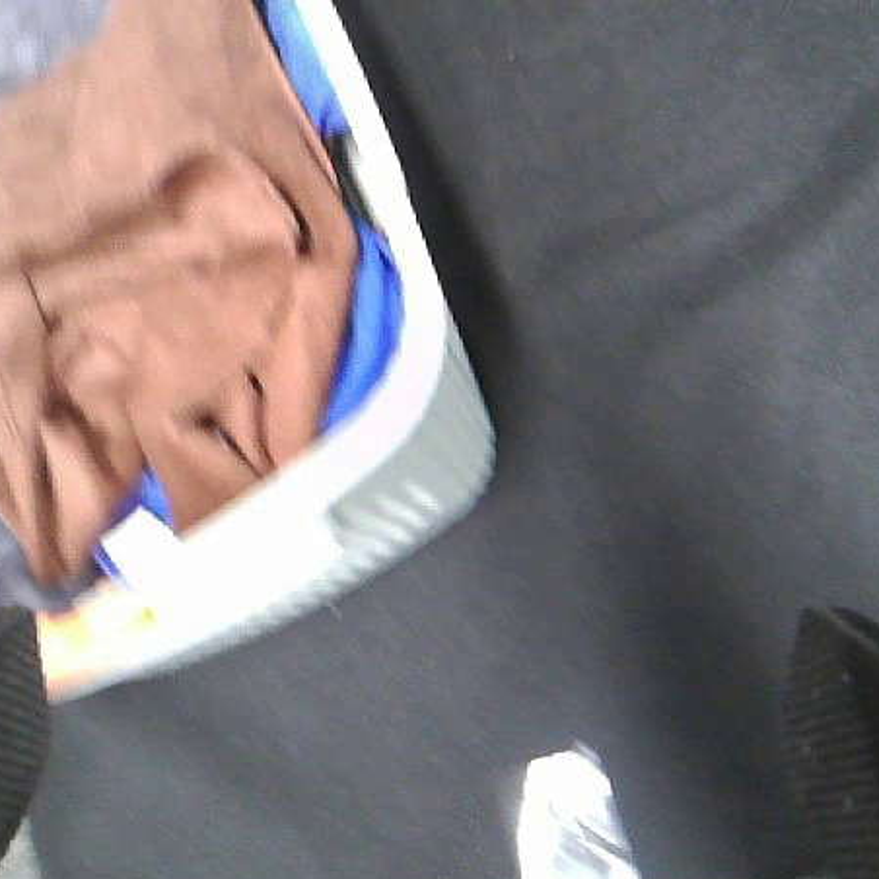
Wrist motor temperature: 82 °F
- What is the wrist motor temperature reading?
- The wrist motor temperature is 82 °F.
- Quick sanity check: is the rust-brown towel at (133,292) closer than 80 cm to the end effector tips? Return a boolean.
- True
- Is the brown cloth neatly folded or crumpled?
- crumpled
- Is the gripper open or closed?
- The gripper is open.
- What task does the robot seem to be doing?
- handling cloth or laundry
